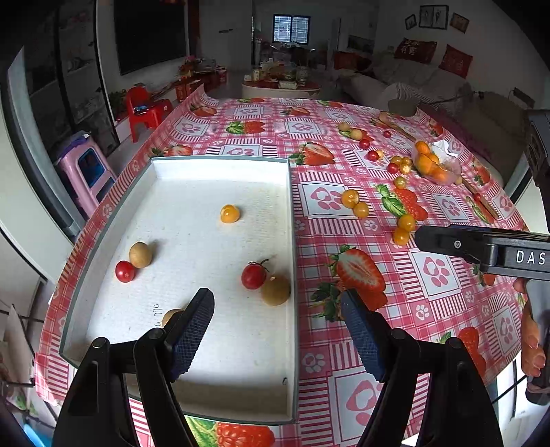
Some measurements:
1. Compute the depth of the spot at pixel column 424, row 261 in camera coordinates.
21.9 cm
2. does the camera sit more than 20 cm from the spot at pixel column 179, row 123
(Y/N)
Y
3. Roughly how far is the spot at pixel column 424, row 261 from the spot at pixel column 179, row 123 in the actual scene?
52.1 cm
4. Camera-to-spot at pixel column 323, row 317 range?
17.7 cm
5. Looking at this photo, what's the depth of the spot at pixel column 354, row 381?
14.0 cm
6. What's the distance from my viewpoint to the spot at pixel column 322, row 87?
291.7 cm
